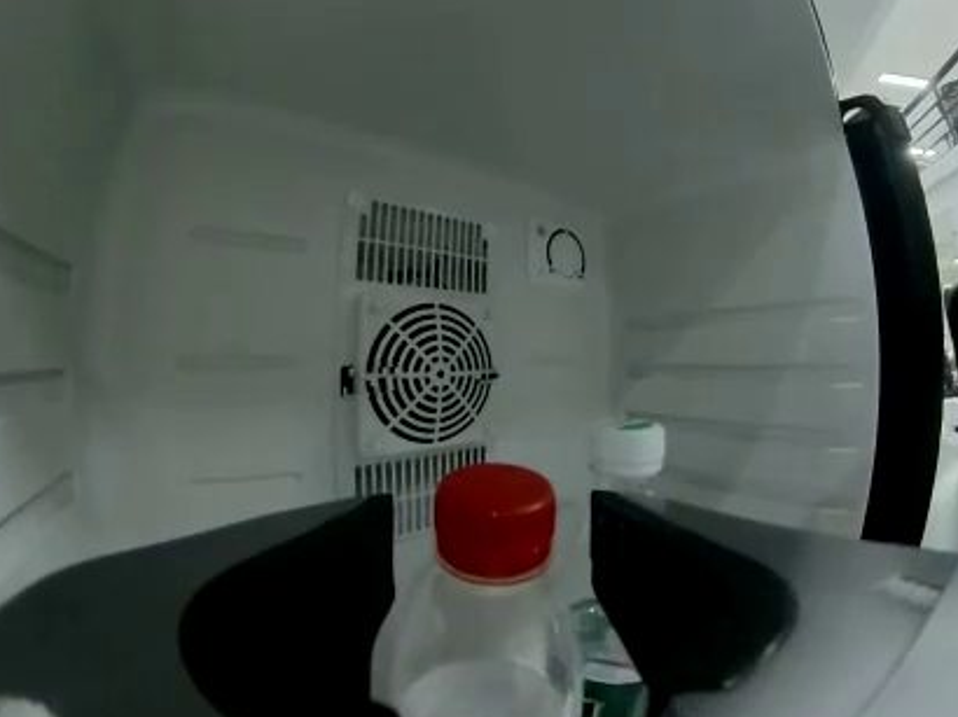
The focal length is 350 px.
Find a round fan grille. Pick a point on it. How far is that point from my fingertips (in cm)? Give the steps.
Where the fingertips would meet: at (525, 488), depth ≈ 11.0 cm
Round fan grille: at (431, 372), depth ≈ 19.1 cm
Ahead = object depth - fingertip depth = 19.1 - 11.0 = 8.1 cm
Right of the fingertips ≈ -4.6 cm
Down from the fingertips ≈ -2.8 cm
Distance = √(ahead² + right² + down²) = √(8.1² + (-4.6)² + (-2.8)²) = 9.7 cm
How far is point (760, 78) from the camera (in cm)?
12.6
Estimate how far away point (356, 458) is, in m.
0.174
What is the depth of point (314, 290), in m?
0.166
